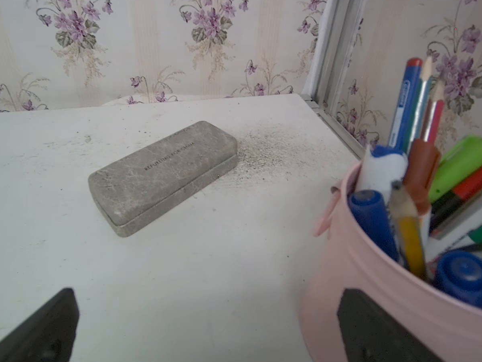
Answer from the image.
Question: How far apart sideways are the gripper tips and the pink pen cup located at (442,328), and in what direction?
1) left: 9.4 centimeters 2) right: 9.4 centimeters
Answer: 2)

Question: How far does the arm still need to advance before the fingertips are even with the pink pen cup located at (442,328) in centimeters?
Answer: 0.5 centimeters

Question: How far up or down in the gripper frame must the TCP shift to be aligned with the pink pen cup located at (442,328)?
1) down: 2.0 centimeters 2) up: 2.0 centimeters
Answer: 1)

